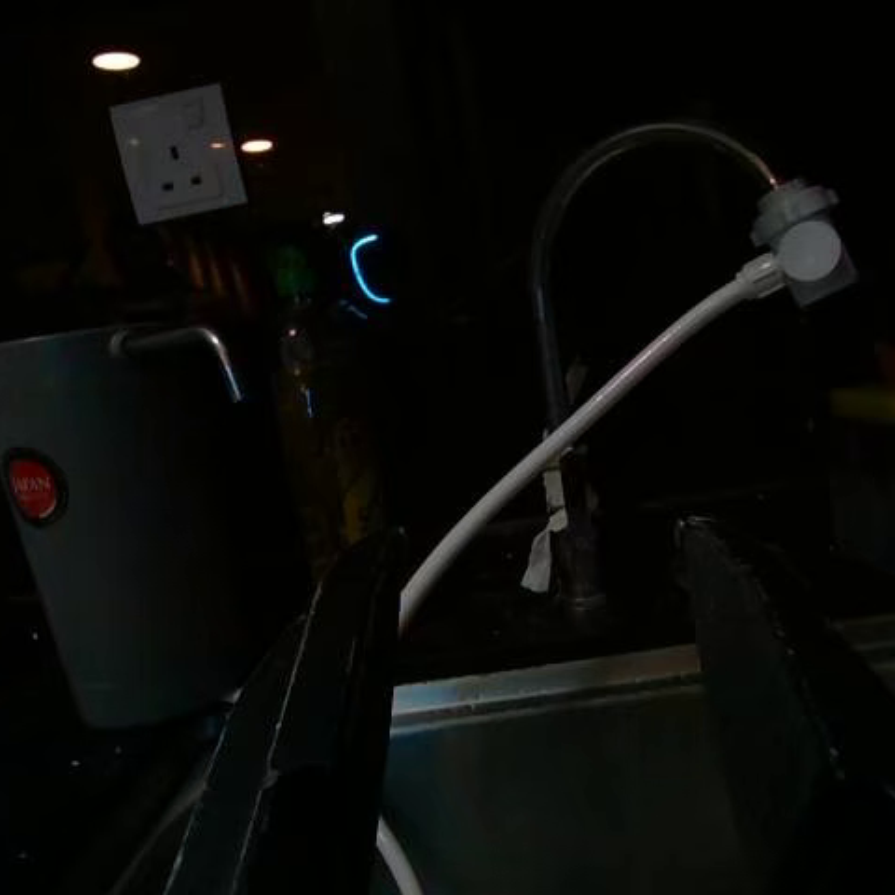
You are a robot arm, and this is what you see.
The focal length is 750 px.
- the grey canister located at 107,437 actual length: 24.2 centimeters.
